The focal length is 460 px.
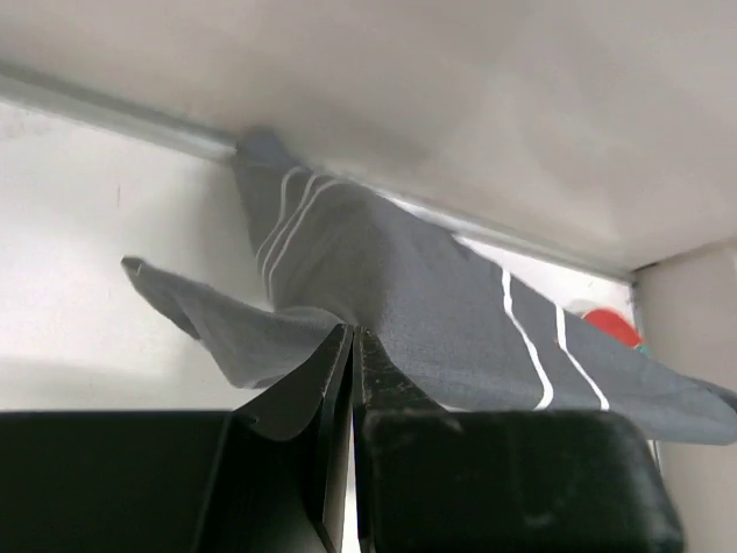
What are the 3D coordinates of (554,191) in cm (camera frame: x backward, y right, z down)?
(-60.4, 24.8, -11.3)

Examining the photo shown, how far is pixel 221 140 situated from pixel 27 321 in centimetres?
25.5

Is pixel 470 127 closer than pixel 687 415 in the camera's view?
No

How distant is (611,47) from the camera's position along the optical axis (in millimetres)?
381

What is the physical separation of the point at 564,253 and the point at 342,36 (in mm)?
523

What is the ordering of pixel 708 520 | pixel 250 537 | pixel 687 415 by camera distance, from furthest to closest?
pixel 708 520 → pixel 687 415 → pixel 250 537

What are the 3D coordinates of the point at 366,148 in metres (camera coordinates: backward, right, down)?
(-0.528, -0.003, -0.148)

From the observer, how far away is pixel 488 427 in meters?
0.03

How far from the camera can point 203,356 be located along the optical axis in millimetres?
420

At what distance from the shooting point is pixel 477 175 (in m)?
0.57

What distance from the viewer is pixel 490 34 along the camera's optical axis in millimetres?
373

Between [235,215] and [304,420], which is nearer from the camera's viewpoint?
[304,420]

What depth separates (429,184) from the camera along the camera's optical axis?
23.44 inches

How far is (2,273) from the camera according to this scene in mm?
366

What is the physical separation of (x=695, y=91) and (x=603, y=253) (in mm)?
397

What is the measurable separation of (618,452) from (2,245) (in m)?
0.47

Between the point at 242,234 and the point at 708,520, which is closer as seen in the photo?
the point at 242,234

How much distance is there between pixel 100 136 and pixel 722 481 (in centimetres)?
94.2

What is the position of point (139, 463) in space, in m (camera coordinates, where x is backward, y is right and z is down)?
(-0.031, -0.016, 0.013)

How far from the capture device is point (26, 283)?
371mm

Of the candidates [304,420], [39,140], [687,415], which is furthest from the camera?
[39,140]

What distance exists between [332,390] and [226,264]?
0.39m

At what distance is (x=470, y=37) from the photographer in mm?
378
